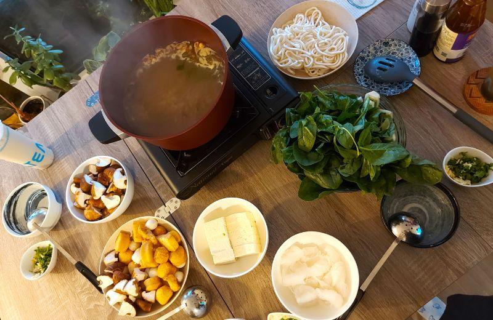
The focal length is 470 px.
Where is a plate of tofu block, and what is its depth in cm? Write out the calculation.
Location: (230, 237)
Edges: (219, 276), (241, 199)
Size in pixels = √((241 − 219)² + (276 − 199)²) = 80 px
Real size ≈ 15.0 cm
Depth = focal length × real size ÷ size in pixels = 470 × 15.0 ÷ 80 = 88.1 cm
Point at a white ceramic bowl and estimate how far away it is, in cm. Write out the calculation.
Location: (129, 229)
Edges: (125, 223), (169, 305)
Size in pixels = √((169 − 125)² + (305 − 223)²) = 93 px
Real size ≈ 18.5 cm
Depth = focal length × real size ÷ size in pixels = 470 × 18.5 ÷ 93 = 93.5 cm
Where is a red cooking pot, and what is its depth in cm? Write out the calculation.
Location: (147, 45)
Edges: (93, 132), (237, 25)
Size in pixels = √((237 − 93)² + (132 − 25)²) = 179 px
Real size ≈ 31.9 cm
Depth = focal length × real size ÷ size in pixels = 470 × 31.9 ÷ 179 = 83.8 cm
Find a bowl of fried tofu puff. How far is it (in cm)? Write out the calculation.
Location: (144, 267)
Edges: (124, 315), (162, 219)
Size in pixels = √((162 − 124)² + (315 − 219)²) = 103 px
Real size ≈ 19.7 cm
Depth = focal length × real size ÷ size in pixels = 470 × 19.7 ÷ 103 = 89.9 cm
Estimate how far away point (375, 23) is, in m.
1.00
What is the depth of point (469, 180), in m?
0.85
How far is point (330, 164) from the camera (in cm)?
80.0
